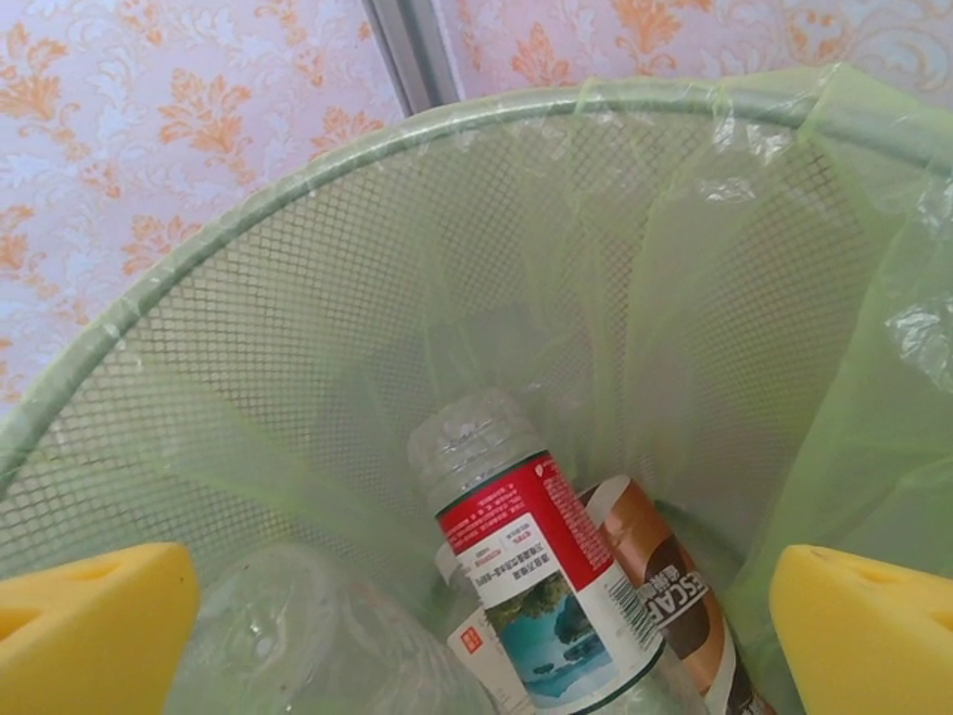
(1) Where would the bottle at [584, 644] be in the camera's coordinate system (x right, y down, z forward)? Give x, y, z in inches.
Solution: 1.5, 4.2, 8.4
